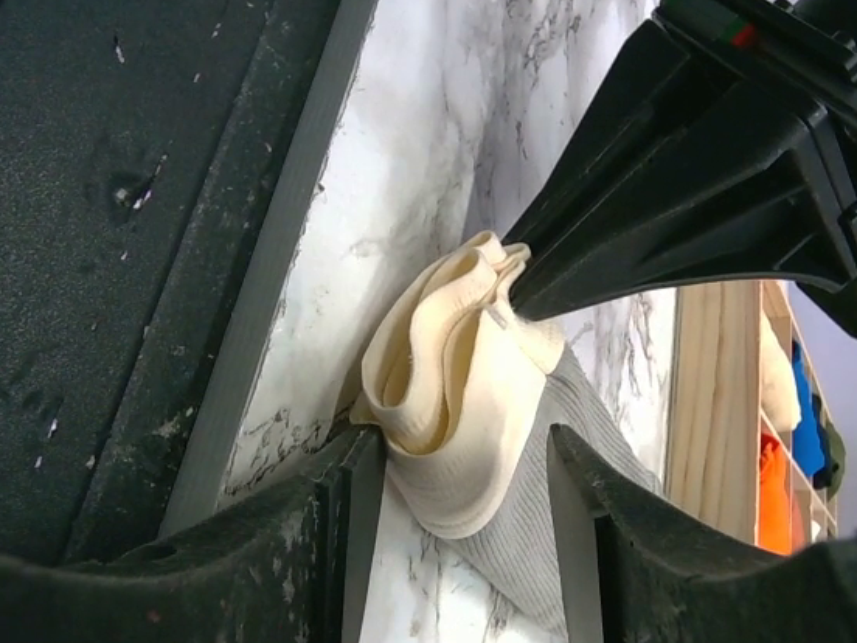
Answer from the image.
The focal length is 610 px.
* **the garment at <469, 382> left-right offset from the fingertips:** right by 0.2 cm
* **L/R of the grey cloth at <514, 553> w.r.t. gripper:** right
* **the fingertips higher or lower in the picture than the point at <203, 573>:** higher
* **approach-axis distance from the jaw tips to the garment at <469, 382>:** 1.1 cm
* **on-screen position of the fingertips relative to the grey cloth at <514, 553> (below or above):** above
